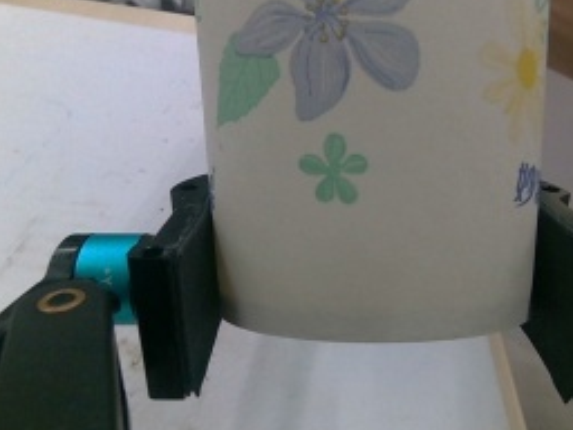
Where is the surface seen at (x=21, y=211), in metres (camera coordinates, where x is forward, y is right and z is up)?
(0.299, -0.157, 0.002)

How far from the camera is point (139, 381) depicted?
219mm

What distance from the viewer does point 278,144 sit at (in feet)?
0.210

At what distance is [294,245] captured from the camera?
0.069m

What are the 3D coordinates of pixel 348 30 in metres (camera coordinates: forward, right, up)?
(0.057, 0.007, 0.022)

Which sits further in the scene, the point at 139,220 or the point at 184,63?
the point at 184,63

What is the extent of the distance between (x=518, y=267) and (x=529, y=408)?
355 millimetres

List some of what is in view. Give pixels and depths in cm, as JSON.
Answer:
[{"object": "paper cup", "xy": [372, 137], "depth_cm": 6.0}]

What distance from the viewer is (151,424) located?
0.207 meters

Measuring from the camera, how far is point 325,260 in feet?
0.221

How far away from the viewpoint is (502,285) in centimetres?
7.0

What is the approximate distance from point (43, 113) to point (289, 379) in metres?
0.293

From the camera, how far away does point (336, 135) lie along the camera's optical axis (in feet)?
0.199

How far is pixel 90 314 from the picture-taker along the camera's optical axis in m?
0.065

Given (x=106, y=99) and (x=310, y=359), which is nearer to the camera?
(x=310, y=359)

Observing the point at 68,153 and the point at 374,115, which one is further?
the point at 68,153
